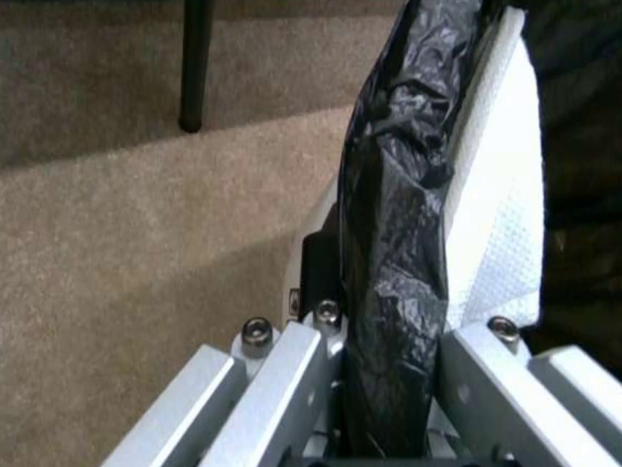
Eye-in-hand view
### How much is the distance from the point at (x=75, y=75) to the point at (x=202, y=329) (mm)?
~262 millimeters

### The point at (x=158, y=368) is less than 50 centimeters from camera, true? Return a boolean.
true

